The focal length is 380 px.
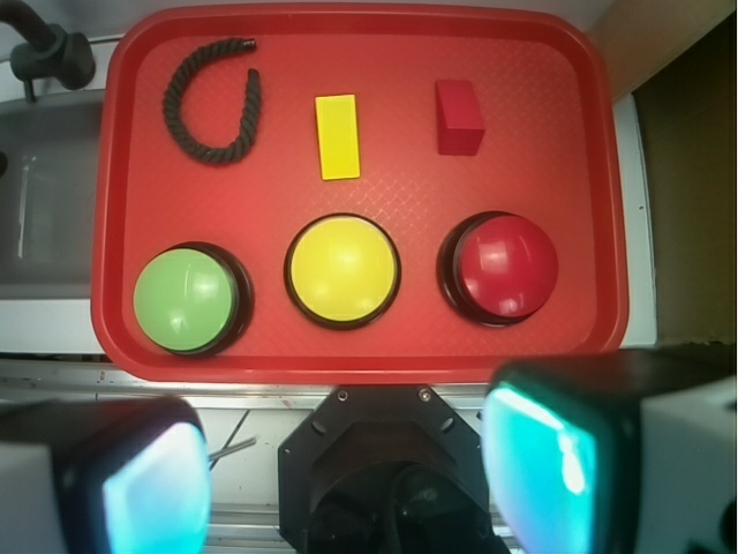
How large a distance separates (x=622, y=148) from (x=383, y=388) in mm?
306

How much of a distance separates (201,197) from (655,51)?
14.57 inches

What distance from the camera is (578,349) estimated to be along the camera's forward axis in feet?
1.00

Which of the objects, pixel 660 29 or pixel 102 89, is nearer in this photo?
pixel 660 29

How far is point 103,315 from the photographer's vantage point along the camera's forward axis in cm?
27.9

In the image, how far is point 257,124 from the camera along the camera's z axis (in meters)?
0.30

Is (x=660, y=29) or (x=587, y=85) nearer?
(x=660, y=29)

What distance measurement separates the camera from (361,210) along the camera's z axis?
0.989 feet

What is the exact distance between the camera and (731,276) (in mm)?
252

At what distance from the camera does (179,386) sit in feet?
0.96

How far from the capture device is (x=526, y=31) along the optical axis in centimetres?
30.6

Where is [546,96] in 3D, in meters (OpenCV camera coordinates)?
(0.167, -0.159, 0.313)

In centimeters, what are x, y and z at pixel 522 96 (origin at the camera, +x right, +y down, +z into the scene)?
(14.6, -15.7, 31.2)

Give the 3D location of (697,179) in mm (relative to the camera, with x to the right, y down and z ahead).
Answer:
(278, -83, 278)

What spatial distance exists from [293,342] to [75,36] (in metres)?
0.31

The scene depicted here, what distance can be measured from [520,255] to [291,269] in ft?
0.55

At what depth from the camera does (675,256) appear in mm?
304

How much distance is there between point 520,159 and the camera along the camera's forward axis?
0.31 meters

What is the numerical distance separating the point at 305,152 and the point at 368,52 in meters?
0.10

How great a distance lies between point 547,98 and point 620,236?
0.429 feet
